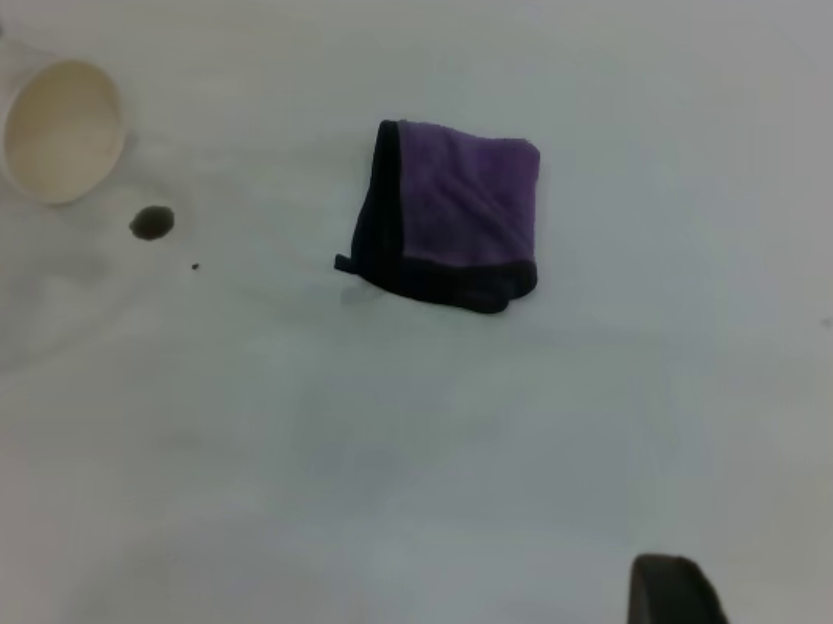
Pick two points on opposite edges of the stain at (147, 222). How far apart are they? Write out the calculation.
True size ≈ 2.6 cm
Opposite edges: (131, 222), (174, 222)
Apparent size = 174 − 131 = 43 px
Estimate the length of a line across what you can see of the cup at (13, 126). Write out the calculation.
True size ≈ 7.3 cm
Opposite edges: (0, 171), (37, 49)
Apparent size = √((37 − 0)² + (171 − 49)²) = 127 px
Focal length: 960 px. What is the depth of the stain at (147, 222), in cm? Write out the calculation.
Depth = focal length × true size / apparent size = 960 × 2.6 / 43 = 58.0 cm
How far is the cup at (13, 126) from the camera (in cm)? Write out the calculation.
Depth = focal length × true size / apparent size = 960 × 7.3 / 127 = 55.2 cm
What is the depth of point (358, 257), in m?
0.571
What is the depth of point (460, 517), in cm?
49.7
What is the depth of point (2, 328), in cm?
55.6
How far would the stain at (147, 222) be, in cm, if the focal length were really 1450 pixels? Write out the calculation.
Depth = focal length × true size / apparent size = 1450 × 2.6 / 43 = 87.7 cm
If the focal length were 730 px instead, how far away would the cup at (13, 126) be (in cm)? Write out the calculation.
Depth = focal length × true size / apparent size = 730 × 7.3 / 127 = 42.0 cm
